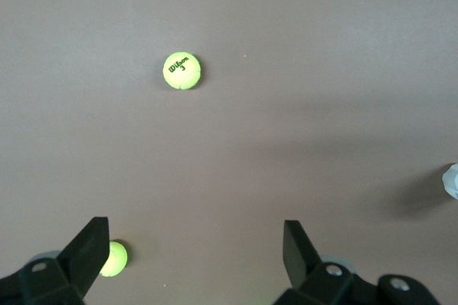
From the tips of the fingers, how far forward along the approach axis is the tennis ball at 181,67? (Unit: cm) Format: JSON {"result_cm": 37.3}
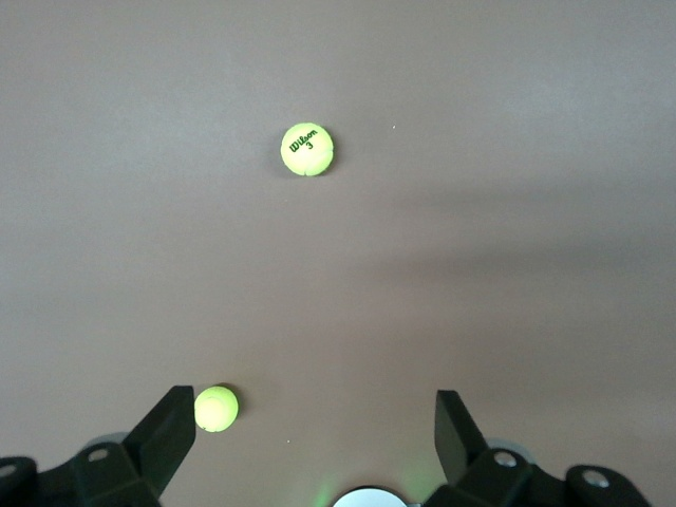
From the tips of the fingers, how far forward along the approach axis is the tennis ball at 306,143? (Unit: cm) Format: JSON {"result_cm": 36.8}
